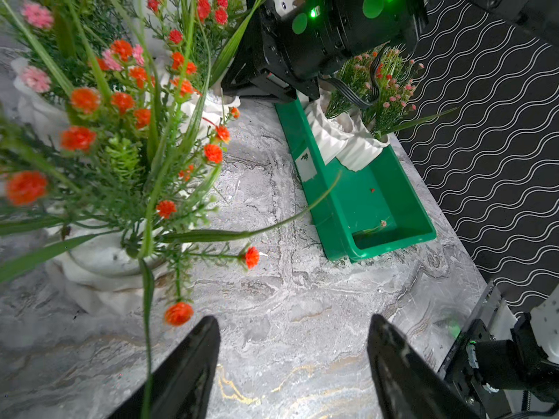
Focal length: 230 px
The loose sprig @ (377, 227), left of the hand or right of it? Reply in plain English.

Right for the loose sprig @ (377, 227).

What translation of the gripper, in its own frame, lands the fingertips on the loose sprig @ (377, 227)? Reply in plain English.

You'd move 6.1 inches right, 6.2 inches down and 12.3 inches forward.

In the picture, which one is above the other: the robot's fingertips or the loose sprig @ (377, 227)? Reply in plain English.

In the picture, the loose sprig @ (377, 227) is above the robot's fingertips.

